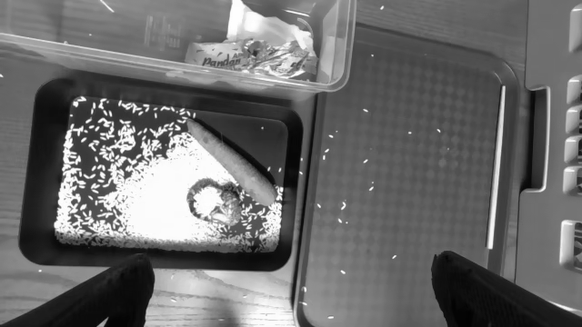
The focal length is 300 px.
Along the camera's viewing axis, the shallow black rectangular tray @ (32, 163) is 30.3 centimeters out.
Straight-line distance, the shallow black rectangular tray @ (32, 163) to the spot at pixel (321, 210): 32.2 centimeters.
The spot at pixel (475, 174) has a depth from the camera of 42.5 centimeters.
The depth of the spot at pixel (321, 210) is 38.0 centimeters.
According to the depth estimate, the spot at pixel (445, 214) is 41.5 centimeters from the camera.
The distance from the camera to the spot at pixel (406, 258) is 40.4 centimeters.
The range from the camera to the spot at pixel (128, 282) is 8.2 centimeters.
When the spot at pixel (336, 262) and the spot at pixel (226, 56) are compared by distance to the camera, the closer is the spot at pixel (226, 56).
